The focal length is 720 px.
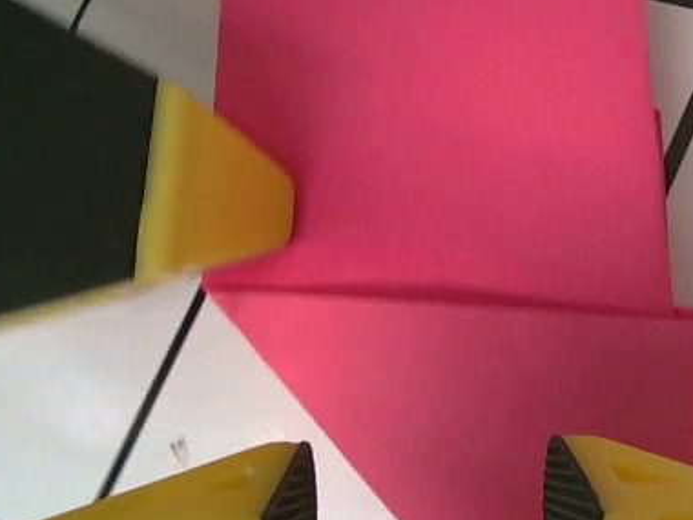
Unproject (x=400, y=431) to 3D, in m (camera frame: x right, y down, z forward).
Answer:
(0.012, 0.036, 0.155)

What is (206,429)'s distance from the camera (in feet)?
0.629

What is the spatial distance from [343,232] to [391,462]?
0.175ft

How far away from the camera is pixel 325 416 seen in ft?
0.538

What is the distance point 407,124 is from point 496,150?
0.024 metres

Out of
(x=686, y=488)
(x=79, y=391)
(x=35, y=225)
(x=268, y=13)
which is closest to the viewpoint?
(x=686, y=488)

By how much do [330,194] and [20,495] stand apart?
12.7 centimetres

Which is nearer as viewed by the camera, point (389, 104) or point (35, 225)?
point (35, 225)

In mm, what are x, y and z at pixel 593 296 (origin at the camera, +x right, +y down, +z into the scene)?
(51, 7, 144)

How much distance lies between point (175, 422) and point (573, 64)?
134 mm

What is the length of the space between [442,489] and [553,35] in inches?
3.95

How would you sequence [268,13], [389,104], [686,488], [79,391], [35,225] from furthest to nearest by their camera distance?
[79,391] > [268,13] > [389,104] > [35,225] > [686,488]

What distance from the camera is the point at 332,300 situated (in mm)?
167

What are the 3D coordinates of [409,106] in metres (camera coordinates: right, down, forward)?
(0.015, -0.037, 0.170)

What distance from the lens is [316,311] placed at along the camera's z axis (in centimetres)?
16.8

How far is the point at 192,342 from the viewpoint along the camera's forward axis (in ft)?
0.654

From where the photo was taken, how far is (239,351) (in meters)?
0.192

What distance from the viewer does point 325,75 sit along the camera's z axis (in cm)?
18.2

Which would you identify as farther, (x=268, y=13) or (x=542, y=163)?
(x=268, y=13)

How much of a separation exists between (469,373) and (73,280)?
3.06 inches

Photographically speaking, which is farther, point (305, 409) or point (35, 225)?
point (305, 409)

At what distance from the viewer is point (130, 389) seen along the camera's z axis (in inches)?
8.10

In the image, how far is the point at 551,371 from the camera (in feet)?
0.464
